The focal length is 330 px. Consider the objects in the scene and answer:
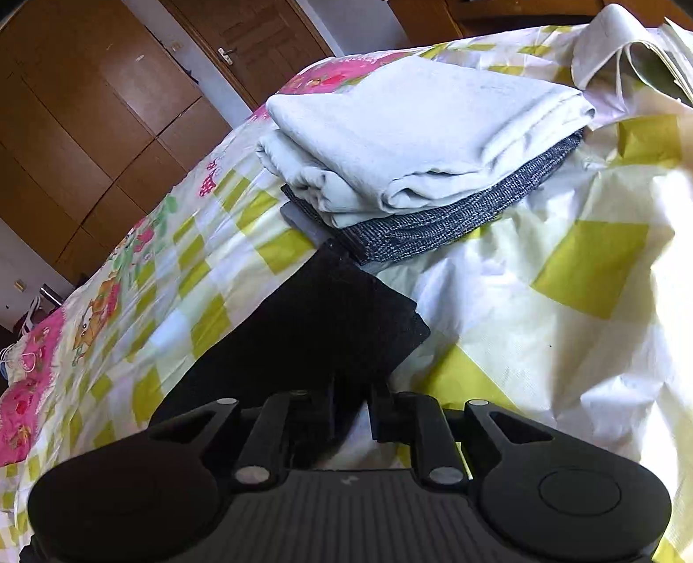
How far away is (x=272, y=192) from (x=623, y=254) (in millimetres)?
356

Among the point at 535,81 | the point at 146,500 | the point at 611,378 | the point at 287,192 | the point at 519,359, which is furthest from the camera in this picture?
the point at 287,192

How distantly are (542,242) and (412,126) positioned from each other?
0.115 metres

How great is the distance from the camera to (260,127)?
0.727 meters

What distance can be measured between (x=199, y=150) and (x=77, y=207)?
986mm

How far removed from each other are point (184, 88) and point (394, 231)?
230.8 centimetres

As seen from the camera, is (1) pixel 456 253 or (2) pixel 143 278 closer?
(1) pixel 456 253

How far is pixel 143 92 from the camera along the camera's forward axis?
1603 millimetres

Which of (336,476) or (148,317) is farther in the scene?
(148,317)

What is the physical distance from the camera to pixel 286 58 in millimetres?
2385

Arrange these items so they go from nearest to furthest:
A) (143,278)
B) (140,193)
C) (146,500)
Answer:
1. (146,500)
2. (143,278)
3. (140,193)

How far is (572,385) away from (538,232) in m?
0.103

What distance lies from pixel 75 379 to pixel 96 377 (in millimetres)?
203

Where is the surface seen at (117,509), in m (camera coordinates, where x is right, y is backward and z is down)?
(-0.041, -0.037, 0.039)

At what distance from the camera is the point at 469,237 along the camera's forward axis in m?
0.211

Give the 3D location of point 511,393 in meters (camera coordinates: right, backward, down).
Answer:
(0.072, -0.124, 0.047)

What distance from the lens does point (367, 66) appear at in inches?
26.57

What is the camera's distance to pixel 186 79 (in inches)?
67.71

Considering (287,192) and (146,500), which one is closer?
(146,500)

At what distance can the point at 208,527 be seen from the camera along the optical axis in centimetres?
3.8

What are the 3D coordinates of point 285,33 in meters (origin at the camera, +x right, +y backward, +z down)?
(-0.532, -2.264, -2.196)

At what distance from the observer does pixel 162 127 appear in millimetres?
1789

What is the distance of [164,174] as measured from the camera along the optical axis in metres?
1.938
